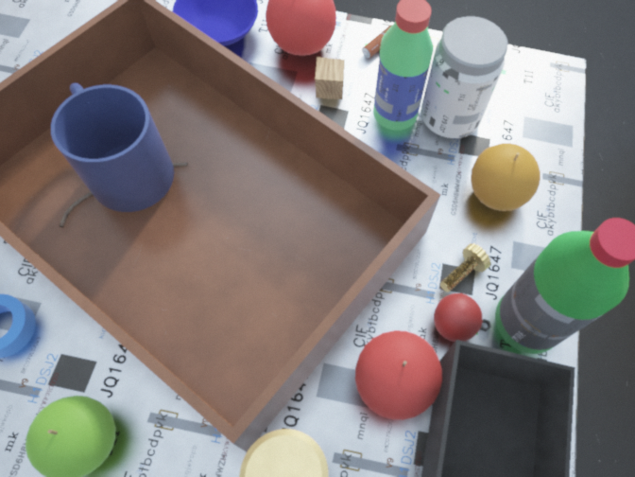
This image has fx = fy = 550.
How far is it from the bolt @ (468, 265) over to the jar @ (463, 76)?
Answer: 6.9in
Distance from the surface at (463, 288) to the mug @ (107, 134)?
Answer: 14.7in
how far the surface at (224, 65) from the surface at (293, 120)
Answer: 3.5in
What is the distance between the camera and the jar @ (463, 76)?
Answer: 19.9in
